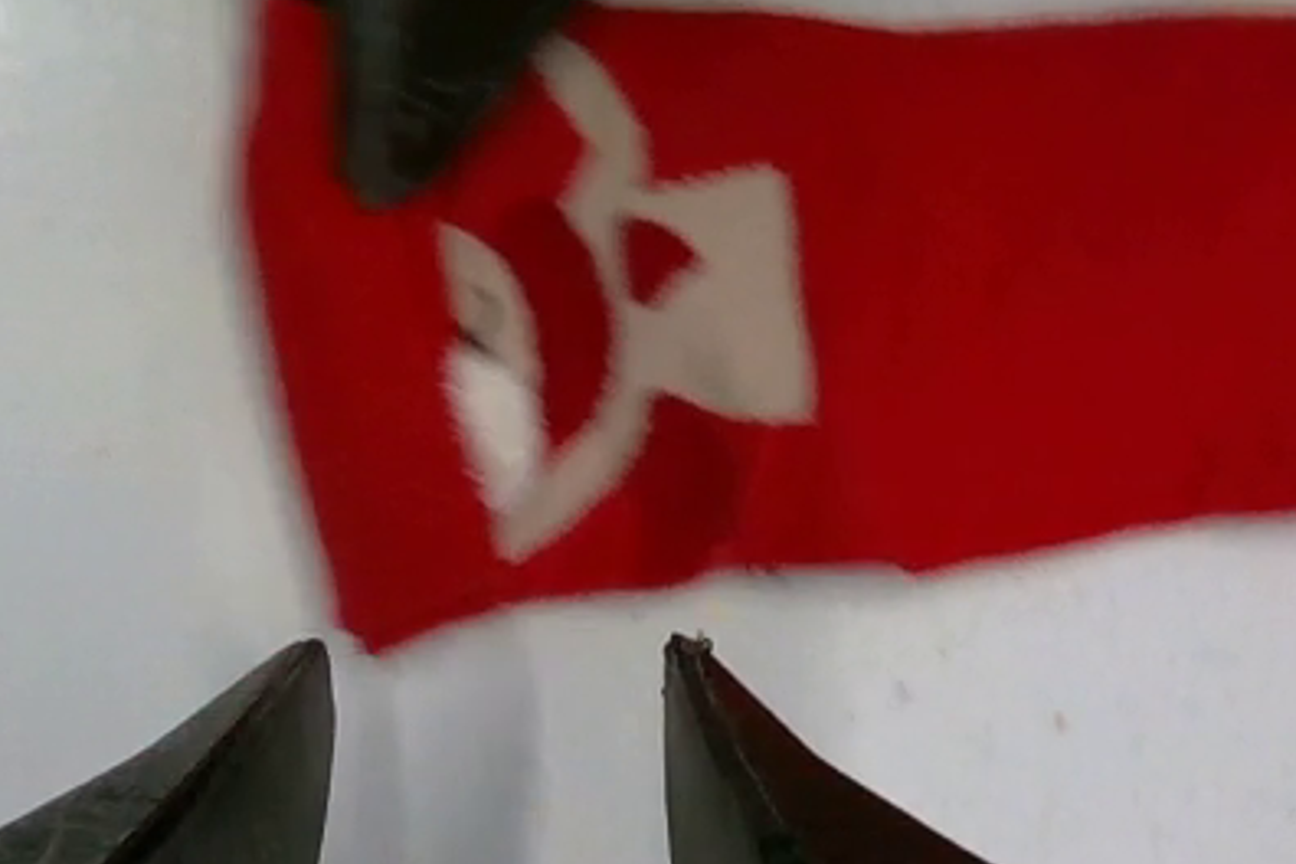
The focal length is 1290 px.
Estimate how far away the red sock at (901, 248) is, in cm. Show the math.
Real size ≈ 8.0 cm
Edges: (901, 34), (901, 564)
Size in the image = 564 − 34 = 530 px
Distance from the camera = focal length × real size / size in the image = 1290 × 8.0 / 530 = 19.5 cm
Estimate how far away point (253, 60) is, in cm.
17.2
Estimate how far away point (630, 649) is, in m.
0.201
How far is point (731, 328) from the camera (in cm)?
18.8
